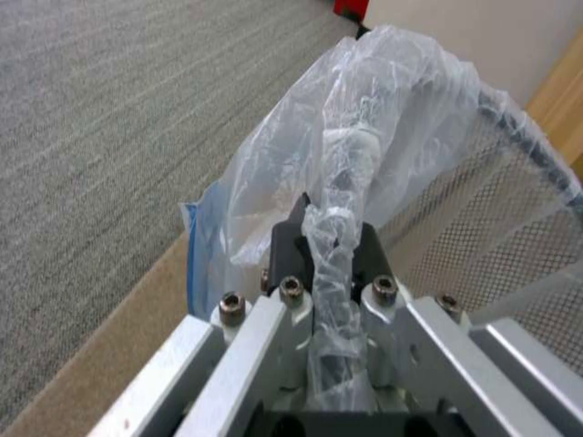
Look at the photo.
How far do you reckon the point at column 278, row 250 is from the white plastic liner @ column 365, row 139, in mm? 50 mm
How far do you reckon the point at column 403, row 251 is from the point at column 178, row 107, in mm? 622 mm
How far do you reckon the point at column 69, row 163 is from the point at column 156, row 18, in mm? 534 mm
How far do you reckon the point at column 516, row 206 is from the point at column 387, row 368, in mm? 158 mm
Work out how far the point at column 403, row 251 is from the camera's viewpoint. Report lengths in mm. 220 mm
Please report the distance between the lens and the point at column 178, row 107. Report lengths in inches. 27.1 in
